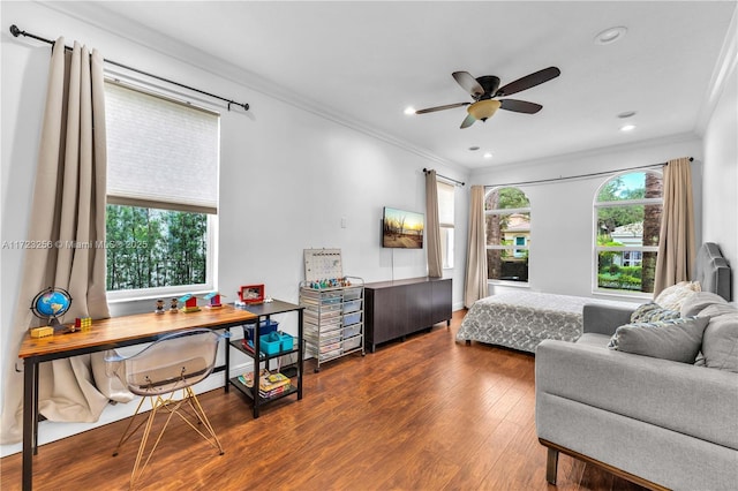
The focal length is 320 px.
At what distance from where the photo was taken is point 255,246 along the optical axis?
2.99 metres

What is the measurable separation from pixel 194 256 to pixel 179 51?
1.62m

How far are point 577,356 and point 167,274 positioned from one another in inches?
112

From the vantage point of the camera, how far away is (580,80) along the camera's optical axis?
292 centimetres

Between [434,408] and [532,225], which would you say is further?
[532,225]

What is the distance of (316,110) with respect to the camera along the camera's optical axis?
3.47m

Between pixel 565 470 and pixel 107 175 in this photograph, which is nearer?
pixel 565 470

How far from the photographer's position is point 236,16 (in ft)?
7.20

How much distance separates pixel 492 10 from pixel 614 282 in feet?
15.2

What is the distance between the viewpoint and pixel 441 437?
2076 millimetres

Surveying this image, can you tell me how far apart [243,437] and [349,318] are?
1642 millimetres

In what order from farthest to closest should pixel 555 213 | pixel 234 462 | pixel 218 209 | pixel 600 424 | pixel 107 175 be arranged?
1. pixel 555 213
2. pixel 218 209
3. pixel 107 175
4. pixel 234 462
5. pixel 600 424

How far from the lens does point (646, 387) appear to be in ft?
4.62

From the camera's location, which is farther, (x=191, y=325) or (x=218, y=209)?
(x=218, y=209)

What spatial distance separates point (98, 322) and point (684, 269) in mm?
6074

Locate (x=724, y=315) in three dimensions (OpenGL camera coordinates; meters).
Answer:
(1.72, -0.34, -1.56)

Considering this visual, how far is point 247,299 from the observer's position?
2746 mm

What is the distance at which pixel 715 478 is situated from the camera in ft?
4.14

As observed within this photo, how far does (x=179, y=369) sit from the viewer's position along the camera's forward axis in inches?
72.9

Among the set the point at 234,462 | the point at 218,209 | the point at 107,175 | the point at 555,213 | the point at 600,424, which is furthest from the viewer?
the point at 555,213

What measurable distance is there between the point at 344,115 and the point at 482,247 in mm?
3570

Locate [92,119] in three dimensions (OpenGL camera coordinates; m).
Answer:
(-1.78, 0.81, -2.08)

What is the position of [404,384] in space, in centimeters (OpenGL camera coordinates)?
(31, -123, -286)
